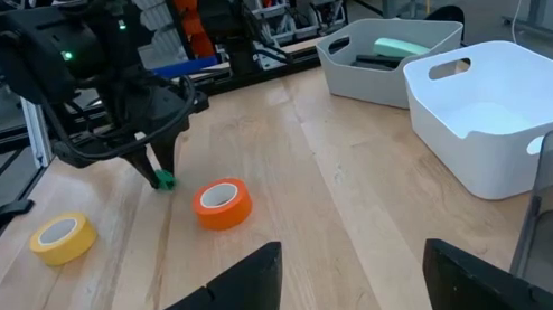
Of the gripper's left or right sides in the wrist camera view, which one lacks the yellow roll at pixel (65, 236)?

right

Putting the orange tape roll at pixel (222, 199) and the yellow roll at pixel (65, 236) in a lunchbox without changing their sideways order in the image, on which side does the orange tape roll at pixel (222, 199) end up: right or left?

right

